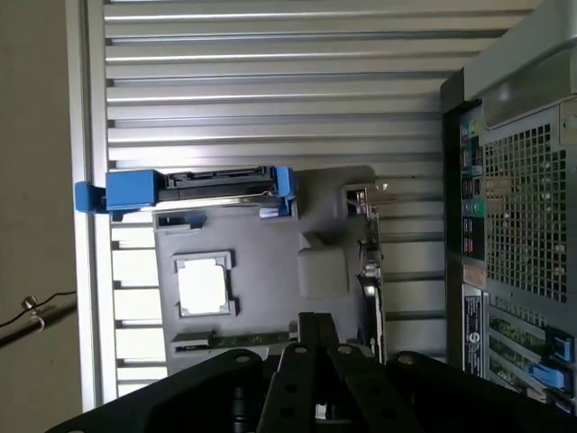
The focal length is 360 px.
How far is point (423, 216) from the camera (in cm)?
35.3
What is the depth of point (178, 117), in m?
0.352
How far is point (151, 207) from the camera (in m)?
0.197
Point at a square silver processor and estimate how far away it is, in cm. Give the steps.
Pixel: (201, 272)
Edge pixels: (202, 253), (206, 315)
Size in pixels = √((206 − 202)² + (315 − 253)²) = 62 px
Real size ≈ 5.8 cm
Distance = focal length × real size / size in pixels = 360 × 5.8 / 62 = 33.7 cm
